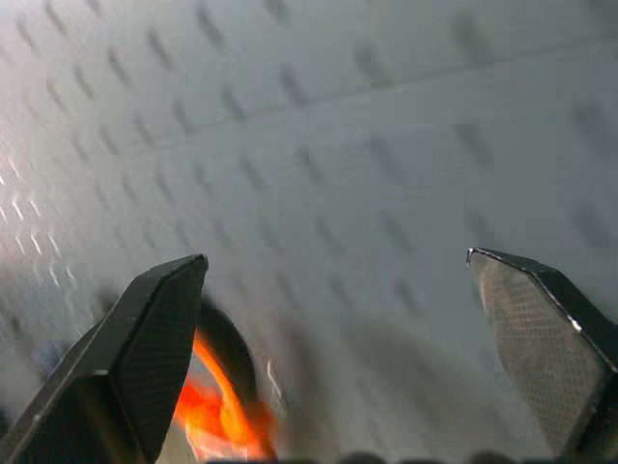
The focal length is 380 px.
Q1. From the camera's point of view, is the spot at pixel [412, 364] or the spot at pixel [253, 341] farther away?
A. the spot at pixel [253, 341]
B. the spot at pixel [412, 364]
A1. A.

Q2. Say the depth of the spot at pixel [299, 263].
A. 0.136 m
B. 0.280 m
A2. A.

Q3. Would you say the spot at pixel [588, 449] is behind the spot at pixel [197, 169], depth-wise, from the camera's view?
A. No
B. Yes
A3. A.

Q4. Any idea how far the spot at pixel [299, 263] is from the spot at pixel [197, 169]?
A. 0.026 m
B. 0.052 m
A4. B.

